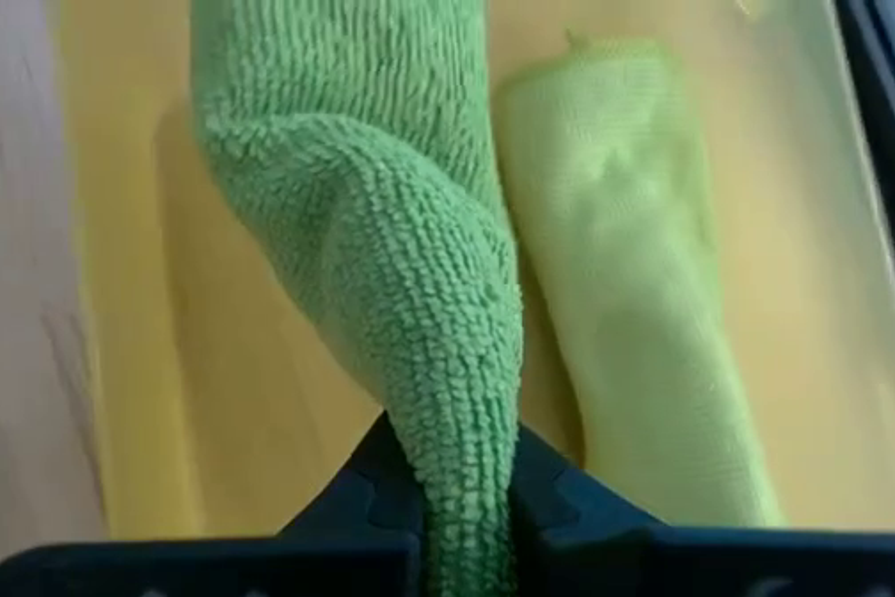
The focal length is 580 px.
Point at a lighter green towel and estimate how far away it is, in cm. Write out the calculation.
Location: (599, 127)
Opposite edges: (550, 310), (717, 275)
Span in pixels = √((717 - 550)² + (310 - 275)²) = 171 px
Physical span ≈ 4.8 cm
Depth = focal length · physical span / span in pixels = 580 · 4.8 / 171 = 16.3 cm
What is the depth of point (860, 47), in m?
0.225
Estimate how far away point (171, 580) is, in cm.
3.5
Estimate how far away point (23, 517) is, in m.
0.126
